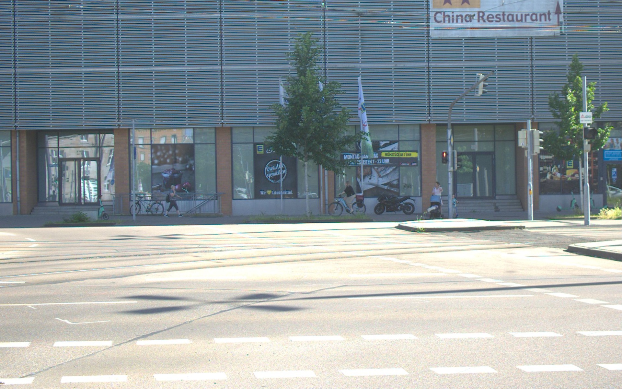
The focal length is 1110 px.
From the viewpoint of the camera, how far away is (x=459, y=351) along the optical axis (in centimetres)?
958

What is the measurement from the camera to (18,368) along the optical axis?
28.4ft

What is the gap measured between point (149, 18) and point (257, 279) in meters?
43.6

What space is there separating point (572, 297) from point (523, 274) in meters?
3.06

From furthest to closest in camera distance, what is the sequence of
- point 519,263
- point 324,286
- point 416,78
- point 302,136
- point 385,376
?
point 416,78 → point 302,136 → point 519,263 → point 324,286 → point 385,376

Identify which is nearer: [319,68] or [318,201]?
[319,68]

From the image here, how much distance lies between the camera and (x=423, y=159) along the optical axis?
5805 cm

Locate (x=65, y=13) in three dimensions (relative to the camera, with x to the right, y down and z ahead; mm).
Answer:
(-12733, -9173, 58019)

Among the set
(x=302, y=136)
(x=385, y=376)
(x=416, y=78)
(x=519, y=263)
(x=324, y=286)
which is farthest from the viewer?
(x=416, y=78)

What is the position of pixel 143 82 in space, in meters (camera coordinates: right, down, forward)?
(-8.61, -5.58, 57.63)

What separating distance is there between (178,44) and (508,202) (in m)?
19.2

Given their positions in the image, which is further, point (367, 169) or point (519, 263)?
point (367, 169)

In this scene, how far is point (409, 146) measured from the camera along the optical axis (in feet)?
191

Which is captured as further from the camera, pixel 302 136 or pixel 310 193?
pixel 310 193

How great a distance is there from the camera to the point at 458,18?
188 feet

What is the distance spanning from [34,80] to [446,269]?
44.0 meters

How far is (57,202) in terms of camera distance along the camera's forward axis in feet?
198

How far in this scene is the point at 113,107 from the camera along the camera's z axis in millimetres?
57682

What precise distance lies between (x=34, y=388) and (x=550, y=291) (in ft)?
26.7

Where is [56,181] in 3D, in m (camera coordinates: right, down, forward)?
(-13.72, -0.48, 60.40)

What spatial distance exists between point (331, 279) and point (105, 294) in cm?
365

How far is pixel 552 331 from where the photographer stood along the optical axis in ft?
35.5

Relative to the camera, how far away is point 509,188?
60106mm
